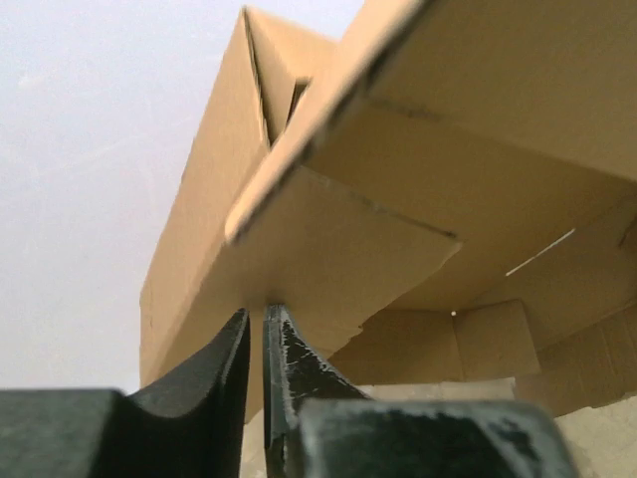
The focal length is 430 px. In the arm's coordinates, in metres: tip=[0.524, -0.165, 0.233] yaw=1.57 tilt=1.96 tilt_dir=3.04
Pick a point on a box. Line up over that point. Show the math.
Box: at (523, 238)
Where the gripper would land: (262, 312)
Error right in the image: about 0.146 m
Error up in the image: about 0.111 m
Image right, in the arm's axes = (cos(yaw), sin(yaw)) = (cos(1.57), sin(1.57)) = (0.001, 1.000)
Image up, in the arm's axes = (-sin(yaw), cos(yaw)) = (-1.000, 0.001)
Move = error right * image right + error up * image up = 0.146 * (0.001, 1.000) + 0.111 * (-1.000, 0.001) = (-0.111, 0.146) m
Goal = tip + move = (0.524, -0.165) + (-0.111, 0.146) = (0.413, -0.019) m
Length of the move = sqrt((-0.111)^2 + 0.146^2) = 0.183 m
Lined up already (within 0.02 m)? 0.183 >= 0.02, so no
